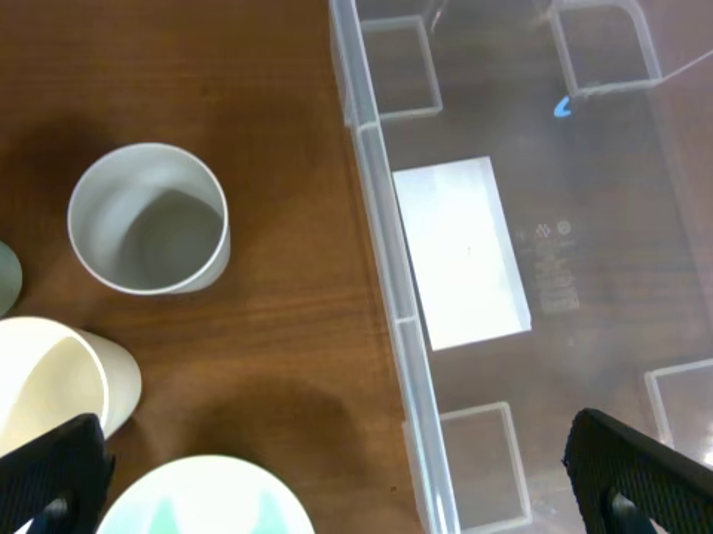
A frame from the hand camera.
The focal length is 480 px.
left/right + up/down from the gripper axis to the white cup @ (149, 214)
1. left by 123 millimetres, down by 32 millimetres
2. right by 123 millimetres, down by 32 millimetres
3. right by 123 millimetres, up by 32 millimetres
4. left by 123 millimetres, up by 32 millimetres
1. left by 123 millimetres, down by 32 millimetres

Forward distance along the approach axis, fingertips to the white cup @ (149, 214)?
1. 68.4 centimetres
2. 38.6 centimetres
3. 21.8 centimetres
3. 21.8 centimetres

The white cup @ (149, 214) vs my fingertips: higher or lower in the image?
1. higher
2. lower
1. higher

